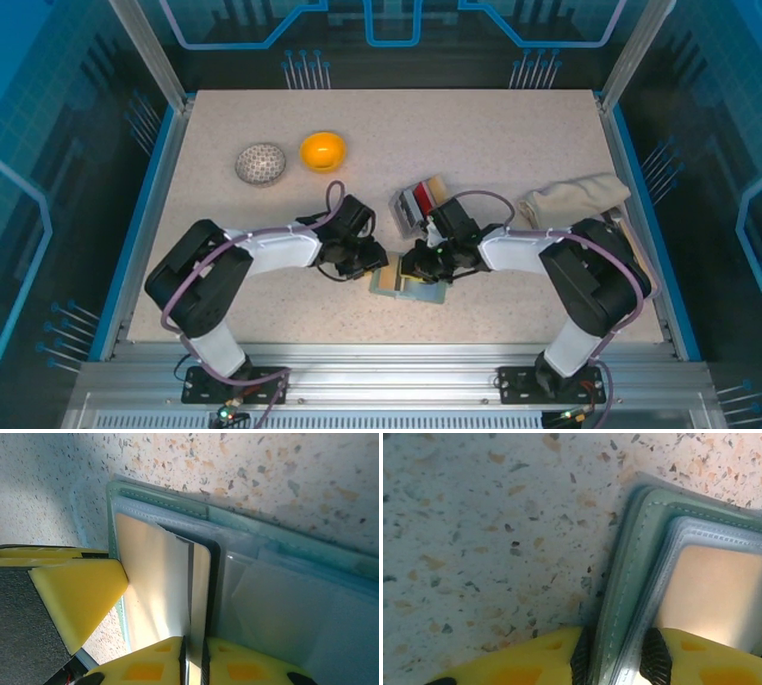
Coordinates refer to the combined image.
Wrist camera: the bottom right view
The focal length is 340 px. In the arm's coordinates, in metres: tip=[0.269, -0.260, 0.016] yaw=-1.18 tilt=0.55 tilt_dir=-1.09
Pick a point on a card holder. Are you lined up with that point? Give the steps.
Card holder: at (638, 538)
Spot straight below the gripper: (620, 644)
Offset right in the image: about 0.007 m
Offset up in the image: about 0.030 m
Image right, in the arm's axes = (cos(yaw), sin(yaw)) = (cos(-1.18), sin(-1.18)) = (0.381, -0.925)
Image up, in the arm's axes = (-sin(yaw), cos(yaw)) = (0.925, 0.381)
Move = offset right * image right + offset up * image up = 0.007 * (0.381, -0.925) + 0.030 * (0.925, 0.381) = (0.030, 0.005) m
Goal = tip + move = (0.269, -0.260) + (0.030, 0.005) = (0.299, -0.255) m
Length of the move = sqrt(0.030^2 + 0.005^2) = 0.030 m
Lined up (within 0.02 m)? 0.030 >= 0.02, so no
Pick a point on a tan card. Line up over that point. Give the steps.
Tan card: at (725, 595)
Spot straight below the gripper: (620, 644)
Offset right in the image: about 0.036 m
Offset up in the image: about 0.005 m
Image right, in the arm's axes = (cos(yaw), sin(yaw)) = (cos(-1.18), sin(-1.18)) = (0.381, -0.925)
Image up, in the arm's axes = (-sin(yaw), cos(yaw)) = (0.925, 0.381)
Move = offset right * image right + offset up * image up = 0.036 * (0.381, -0.925) + 0.005 * (0.925, 0.381) = (0.018, -0.031) m
Goal = tip + move = (0.269, -0.260) + (0.018, -0.031) = (0.287, -0.291) m
Length of the move = sqrt(0.018^2 + (-0.031)^2) = 0.036 m
Lined up before moving (within 0.02 m)? 0.036 >= 0.02, so no
